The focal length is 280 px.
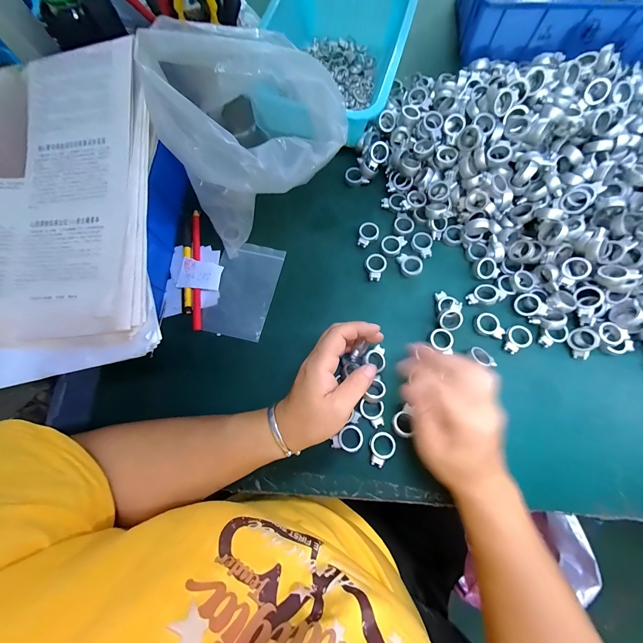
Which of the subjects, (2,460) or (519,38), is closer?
(2,460)

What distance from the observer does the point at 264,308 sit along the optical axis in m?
0.347

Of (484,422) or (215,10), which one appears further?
(215,10)

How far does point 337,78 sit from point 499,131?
9.84 inches

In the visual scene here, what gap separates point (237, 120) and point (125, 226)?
21.9cm

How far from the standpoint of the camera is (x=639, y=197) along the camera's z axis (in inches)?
11.83

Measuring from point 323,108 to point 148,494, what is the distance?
1.306 feet

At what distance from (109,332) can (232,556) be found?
0.661 ft

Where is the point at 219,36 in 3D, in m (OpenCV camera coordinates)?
(-0.084, -0.235, 0.229)

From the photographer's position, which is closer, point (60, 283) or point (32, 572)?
point (32, 572)

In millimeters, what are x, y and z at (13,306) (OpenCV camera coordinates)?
(-287, -14, 259)

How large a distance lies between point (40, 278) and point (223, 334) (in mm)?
174

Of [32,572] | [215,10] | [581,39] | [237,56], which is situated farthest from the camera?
[581,39]

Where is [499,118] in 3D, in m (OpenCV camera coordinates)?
(0.210, -0.240, 0.329)

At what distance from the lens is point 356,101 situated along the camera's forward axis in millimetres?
412

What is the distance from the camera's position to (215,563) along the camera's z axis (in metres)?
0.186

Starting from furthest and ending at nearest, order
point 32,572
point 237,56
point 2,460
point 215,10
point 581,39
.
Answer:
point 581,39 → point 215,10 → point 237,56 → point 2,460 → point 32,572

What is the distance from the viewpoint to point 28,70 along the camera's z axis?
271mm

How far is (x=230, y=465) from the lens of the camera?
0.248 meters

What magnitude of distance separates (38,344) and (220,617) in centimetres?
26.3

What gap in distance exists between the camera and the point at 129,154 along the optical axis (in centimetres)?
25.4

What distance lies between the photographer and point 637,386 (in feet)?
1.034

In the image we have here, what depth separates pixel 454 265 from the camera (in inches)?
13.83
